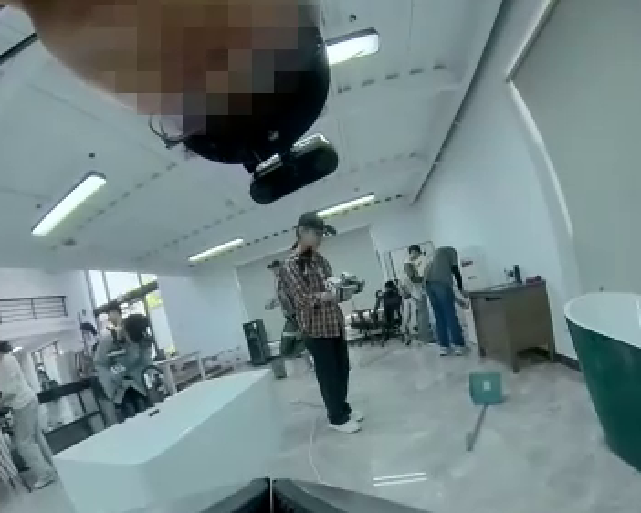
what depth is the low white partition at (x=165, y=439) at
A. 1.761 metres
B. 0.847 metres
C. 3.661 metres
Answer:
B. 0.847 metres
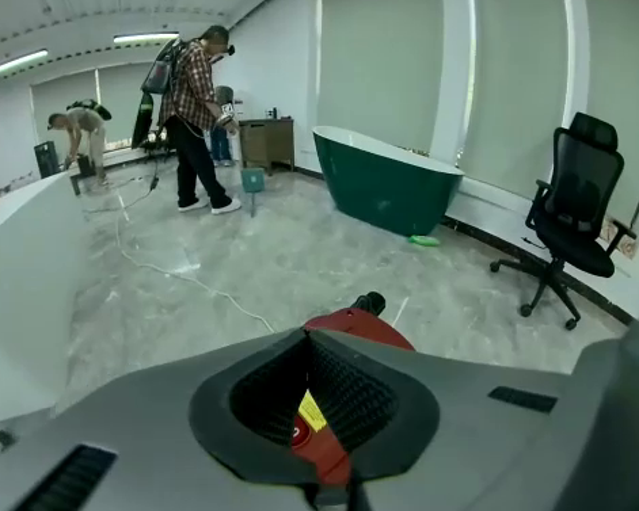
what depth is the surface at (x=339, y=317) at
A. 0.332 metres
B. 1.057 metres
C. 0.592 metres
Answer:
A. 0.332 metres
